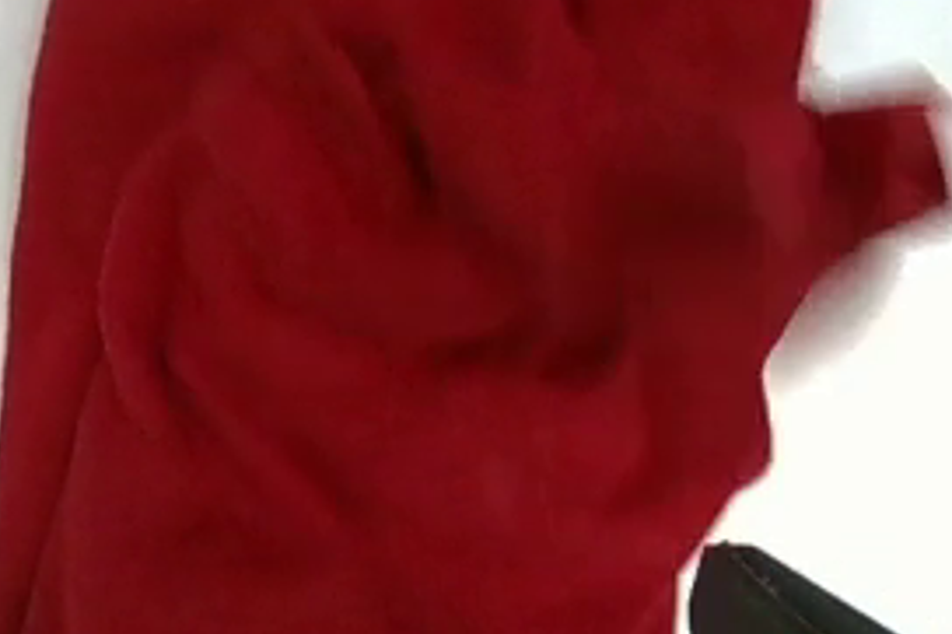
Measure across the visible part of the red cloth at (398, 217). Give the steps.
True size: about 15.4 cm
Opposite edges: (25, 183), (837, 259)
Size in the image = sqrt((837 - 25)^2 + (259 - 183)^2) = 816 px
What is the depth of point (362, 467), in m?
0.225
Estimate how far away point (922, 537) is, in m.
0.353
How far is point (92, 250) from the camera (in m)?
0.223
